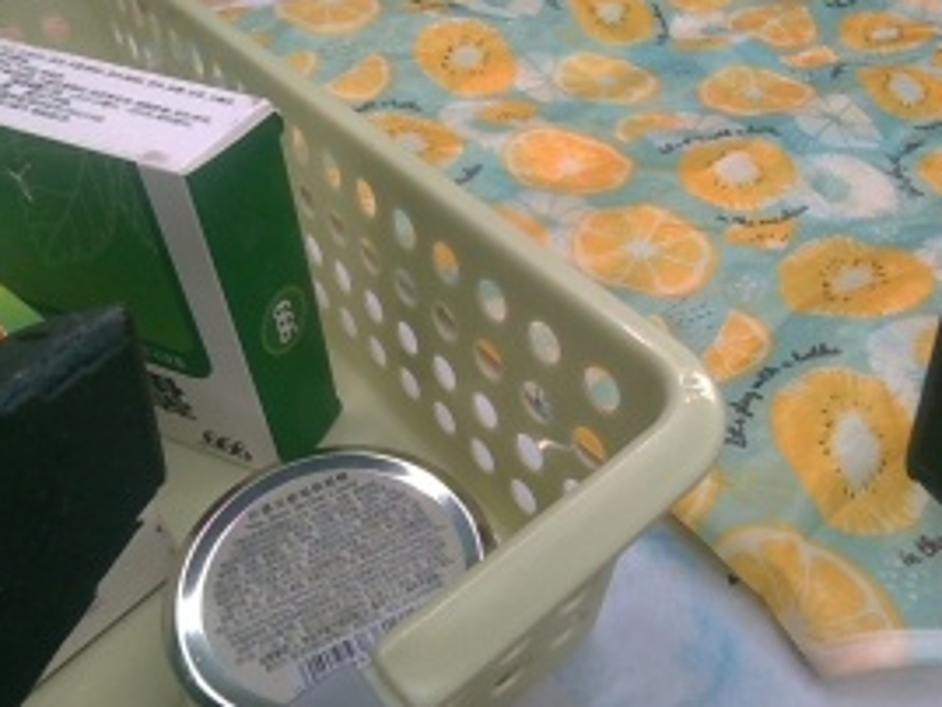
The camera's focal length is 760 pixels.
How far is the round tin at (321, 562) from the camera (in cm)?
15.0
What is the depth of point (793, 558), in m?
0.177
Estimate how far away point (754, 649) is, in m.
0.174
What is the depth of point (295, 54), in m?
0.328
